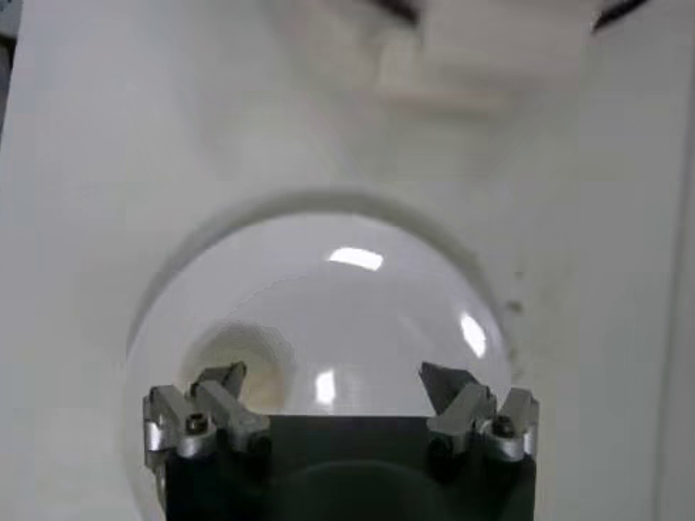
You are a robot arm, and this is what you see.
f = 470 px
Query: Quick one: depth of the point at (47, 479) (centimetres)?
Result: about 34.8 cm
Query: What depth does the camera see the white block located at (463, 57) at (centimetres)?
Result: about 30.0 cm
Query: Where along the depth axis is the plate located at (336, 306), counting from the camera (centimetres)?
Result: about 38.9 cm
